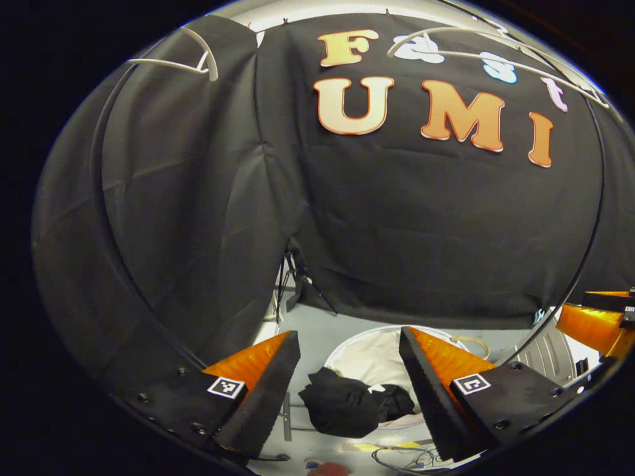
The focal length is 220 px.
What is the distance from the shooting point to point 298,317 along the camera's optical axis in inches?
43.32

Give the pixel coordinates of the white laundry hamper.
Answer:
(363,354)

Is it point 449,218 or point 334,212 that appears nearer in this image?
point 449,218

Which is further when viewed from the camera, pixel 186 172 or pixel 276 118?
pixel 276 118

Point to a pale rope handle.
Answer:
[475, 344]

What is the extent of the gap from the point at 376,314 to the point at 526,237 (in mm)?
936

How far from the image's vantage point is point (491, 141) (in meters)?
0.513

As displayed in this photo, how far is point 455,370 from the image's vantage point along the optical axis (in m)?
0.069

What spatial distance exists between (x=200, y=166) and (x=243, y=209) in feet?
0.926

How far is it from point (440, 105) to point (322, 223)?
770mm

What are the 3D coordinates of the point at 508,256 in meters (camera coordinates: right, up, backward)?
(0.912, -0.098, -0.708)

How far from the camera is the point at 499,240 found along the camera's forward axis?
70.0cm

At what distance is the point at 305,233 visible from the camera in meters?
1.039

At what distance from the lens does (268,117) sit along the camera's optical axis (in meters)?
0.787

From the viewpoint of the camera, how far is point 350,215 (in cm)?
90.2

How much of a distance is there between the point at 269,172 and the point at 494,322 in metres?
1.498

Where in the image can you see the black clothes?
(346, 410)

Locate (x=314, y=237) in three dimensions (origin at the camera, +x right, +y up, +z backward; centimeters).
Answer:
(-1.5, 0.5, -103.5)

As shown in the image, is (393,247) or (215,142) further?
(393,247)

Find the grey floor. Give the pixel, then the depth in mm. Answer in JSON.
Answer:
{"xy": [320, 331], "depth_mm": 1014}

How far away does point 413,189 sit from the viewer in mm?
748
